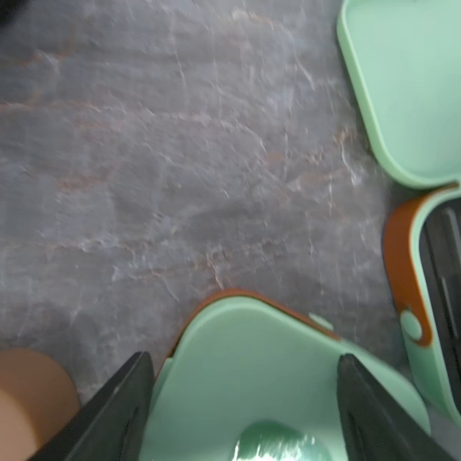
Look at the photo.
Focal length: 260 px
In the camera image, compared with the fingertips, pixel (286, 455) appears lower.
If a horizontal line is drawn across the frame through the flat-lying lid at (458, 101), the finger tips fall below it.
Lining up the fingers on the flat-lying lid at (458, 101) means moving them 12.1 centimetres to the right and 8.1 centimetres up.
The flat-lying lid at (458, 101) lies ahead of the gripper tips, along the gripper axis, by 9.4 centimetres.
